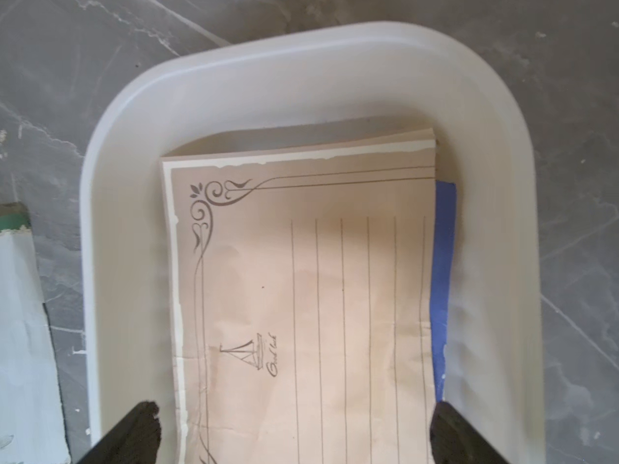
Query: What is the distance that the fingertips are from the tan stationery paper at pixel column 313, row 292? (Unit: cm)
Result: 7.7 cm
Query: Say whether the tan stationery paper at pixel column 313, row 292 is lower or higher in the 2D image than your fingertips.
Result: higher
